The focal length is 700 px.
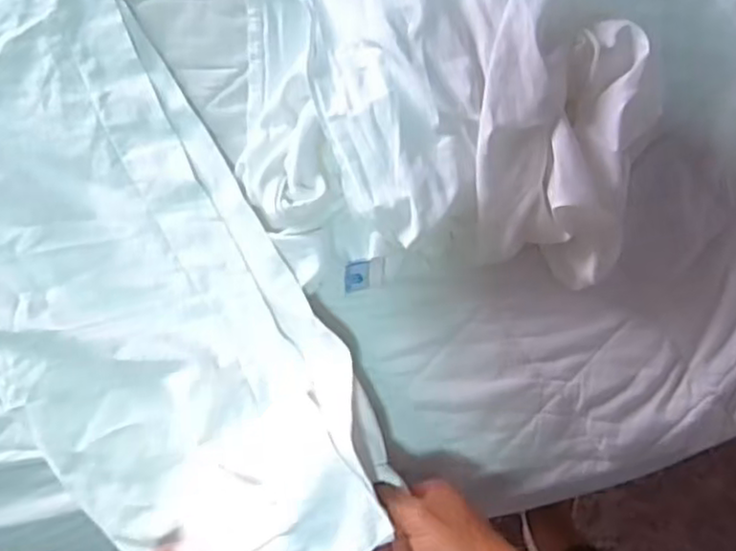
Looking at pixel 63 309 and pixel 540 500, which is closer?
pixel 63 309

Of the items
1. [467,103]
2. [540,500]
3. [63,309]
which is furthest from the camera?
[540,500]

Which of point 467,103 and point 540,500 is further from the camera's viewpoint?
point 540,500

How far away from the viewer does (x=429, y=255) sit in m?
0.570

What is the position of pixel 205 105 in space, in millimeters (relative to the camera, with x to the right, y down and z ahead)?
(-133, -142, 566)

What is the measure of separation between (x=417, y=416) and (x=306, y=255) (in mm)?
163

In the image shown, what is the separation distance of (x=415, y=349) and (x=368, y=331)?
43mm

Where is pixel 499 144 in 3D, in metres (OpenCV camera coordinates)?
(0.099, -0.099, 0.508)

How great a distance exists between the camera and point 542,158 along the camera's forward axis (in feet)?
1.693

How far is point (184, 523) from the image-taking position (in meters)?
0.566

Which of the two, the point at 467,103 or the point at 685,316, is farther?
the point at 685,316

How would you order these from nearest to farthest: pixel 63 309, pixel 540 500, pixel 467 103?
pixel 467 103
pixel 63 309
pixel 540 500

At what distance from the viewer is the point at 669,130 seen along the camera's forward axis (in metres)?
0.569

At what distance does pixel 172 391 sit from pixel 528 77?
0.361 m

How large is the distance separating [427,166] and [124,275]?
0.255 meters

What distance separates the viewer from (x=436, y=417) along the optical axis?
58.6cm

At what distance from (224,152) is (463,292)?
0.226 metres

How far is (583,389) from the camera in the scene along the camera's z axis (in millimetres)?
593

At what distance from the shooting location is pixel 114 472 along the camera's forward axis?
0.570 m

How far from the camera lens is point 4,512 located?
1.994ft

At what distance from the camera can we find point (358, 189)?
543 millimetres

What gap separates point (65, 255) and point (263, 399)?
0.633 feet

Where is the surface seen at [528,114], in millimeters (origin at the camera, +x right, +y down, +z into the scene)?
(119, -121, 500)
